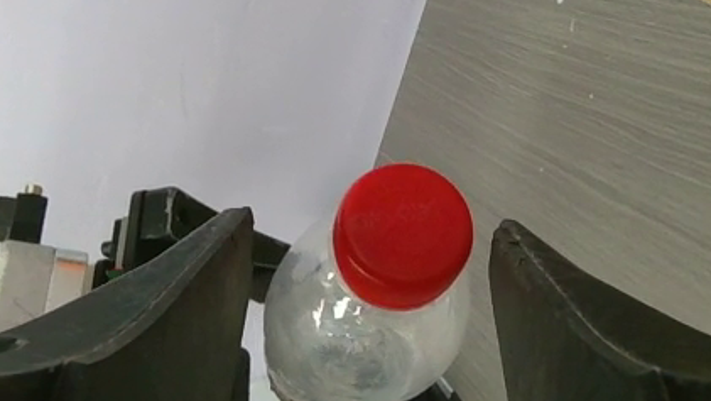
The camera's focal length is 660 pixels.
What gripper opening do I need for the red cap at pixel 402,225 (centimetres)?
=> 2.9 cm
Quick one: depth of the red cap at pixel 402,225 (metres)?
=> 0.139 m
